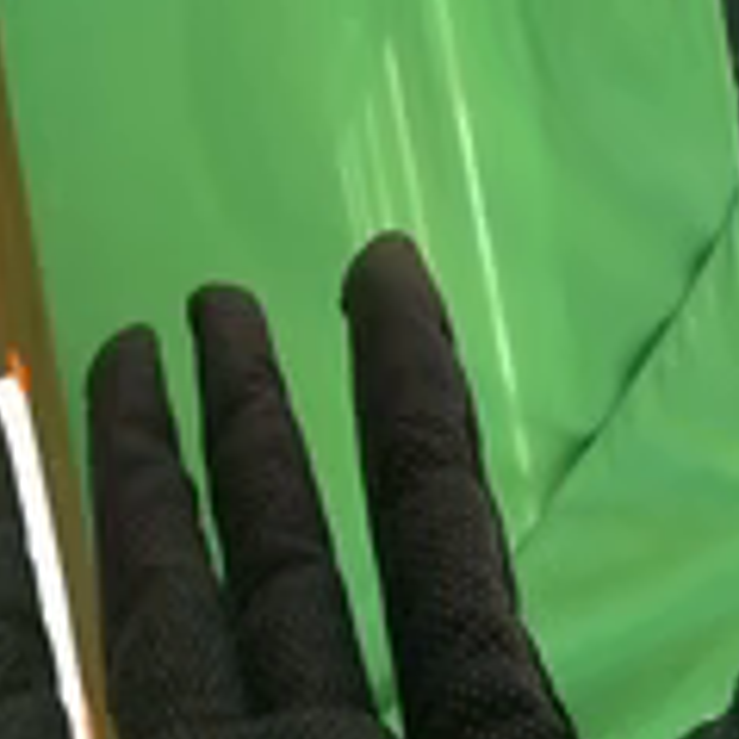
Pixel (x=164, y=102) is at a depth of 127 centimeters.
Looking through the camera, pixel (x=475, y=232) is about 143 centimeters away.
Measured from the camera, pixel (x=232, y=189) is 130 centimeters away.
